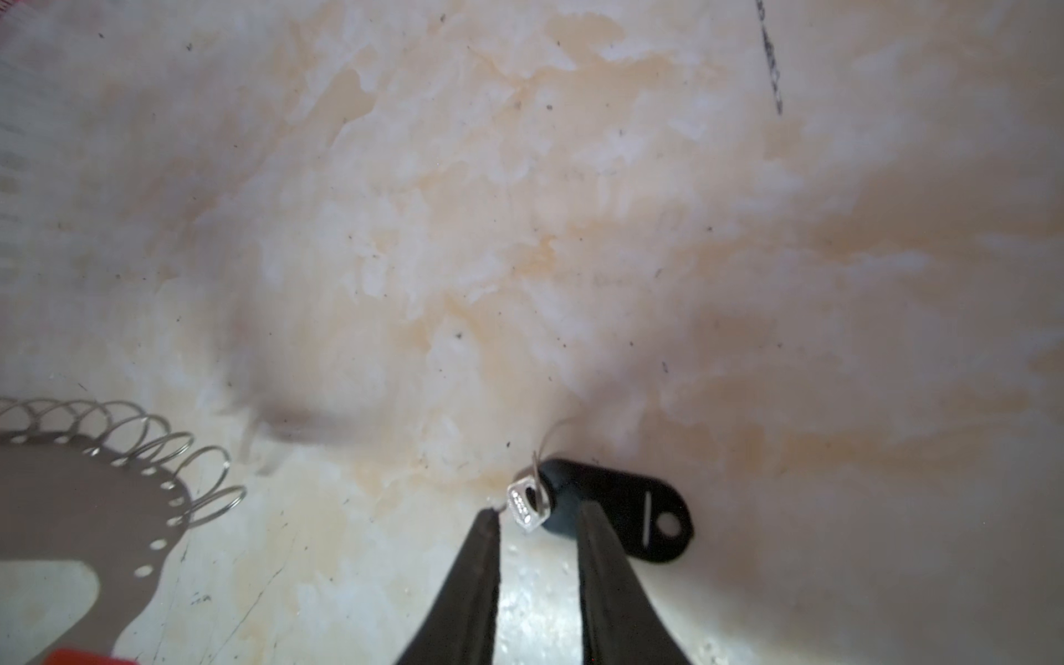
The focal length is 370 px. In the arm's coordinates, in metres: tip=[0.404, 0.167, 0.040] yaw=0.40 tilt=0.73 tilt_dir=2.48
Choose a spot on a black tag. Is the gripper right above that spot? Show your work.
Black tag: at (630, 497)
Spot straight below the gripper: (565, 509)
Offset right in the image: about 0.021 m
Offset up in the image: about 0.005 m
Image right, in the arm's axes = (cos(yaw), sin(yaw)) = (cos(0.40), sin(0.40)) = (0.921, 0.389)
Image up, in the arm's axes = (-sin(yaw), cos(yaw)) = (-0.389, 0.921)
Move = offset right * image right + offset up * image up = 0.021 * (0.921, 0.389) + 0.005 * (-0.389, 0.921) = (0.017, 0.013) m
New position = tip + move = (0.404, 0.167) + (0.017, 0.013) = (0.421, 0.180) m
Length of the move = sqrt(0.017^2 + 0.013^2) = 0.021 m
Lined up (within 0.02 m)? 0.021 >= 0.02, so no
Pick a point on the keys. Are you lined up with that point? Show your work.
Keys: at (525, 506)
Spot straight below the gripper: (565, 509)
Offset right in the image: about -0.013 m
Offset up in the image: about -0.001 m
Image right, in the arm's axes = (cos(yaw), sin(yaw)) = (cos(0.40), sin(0.40)) = (0.921, 0.389)
Image up, in the arm's axes = (-sin(yaw), cos(yaw)) = (-0.389, 0.921)
Move = offset right * image right + offset up * image up = -0.013 * (0.921, 0.389) + (-0.001) * (-0.389, 0.921) = (-0.012, -0.006) m
New position = tip + move = (0.404, 0.167) + (-0.012, -0.006) = (0.392, 0.161) m
Length of the move = sqrt((-0.012)^2 + (-0.006)^2) = 0.013 m
Lined up (within 0.02 m)? 0.013 < 0.02, so yes
